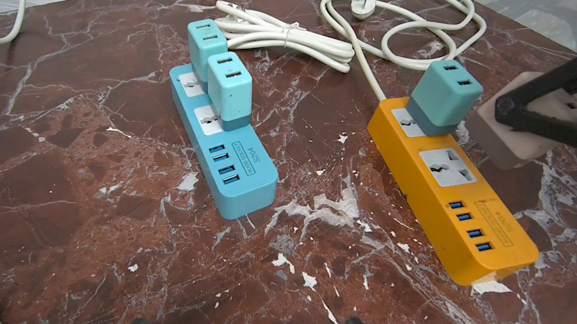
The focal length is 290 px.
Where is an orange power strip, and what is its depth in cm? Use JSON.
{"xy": [451, 199], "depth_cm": 21.9}
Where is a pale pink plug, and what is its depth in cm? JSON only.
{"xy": [486, 140], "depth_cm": 19.8}
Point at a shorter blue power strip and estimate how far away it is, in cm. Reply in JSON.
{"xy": [229, 164], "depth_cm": 22.9}
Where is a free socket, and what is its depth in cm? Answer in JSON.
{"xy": [446, 168], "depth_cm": 24.0}
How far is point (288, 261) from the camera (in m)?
0.218
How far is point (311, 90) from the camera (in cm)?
33.5
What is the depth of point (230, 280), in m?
0.208
